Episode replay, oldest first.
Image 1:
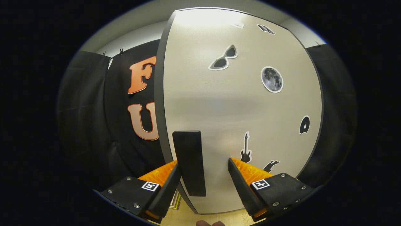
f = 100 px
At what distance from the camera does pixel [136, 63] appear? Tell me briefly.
Roughly 57.5 centimetres from the viewpoint.

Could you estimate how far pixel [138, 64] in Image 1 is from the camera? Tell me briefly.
I'd say 57.6 centimetres.

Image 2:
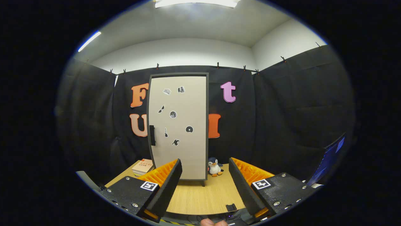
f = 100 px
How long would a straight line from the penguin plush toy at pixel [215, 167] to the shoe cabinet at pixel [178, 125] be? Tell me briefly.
Straight line: 52.8 centimetres.

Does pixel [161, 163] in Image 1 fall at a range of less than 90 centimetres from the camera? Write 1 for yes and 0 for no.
1

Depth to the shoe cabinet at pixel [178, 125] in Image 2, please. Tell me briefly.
Somewhere near 55.7 centimetres.

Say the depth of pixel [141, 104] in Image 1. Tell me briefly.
About 59.3 centimetres from the camera.

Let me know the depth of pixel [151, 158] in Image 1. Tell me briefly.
About 61.9 centimetres.

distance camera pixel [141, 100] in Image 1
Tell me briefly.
59.1 centimetres from the camera.

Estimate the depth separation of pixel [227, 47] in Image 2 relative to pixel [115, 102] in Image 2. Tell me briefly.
Just about 33.9 centimetres.

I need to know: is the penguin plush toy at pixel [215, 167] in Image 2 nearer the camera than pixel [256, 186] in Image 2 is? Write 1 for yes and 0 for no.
0

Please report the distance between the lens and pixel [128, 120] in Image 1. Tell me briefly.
That's 60.1 centimetres.

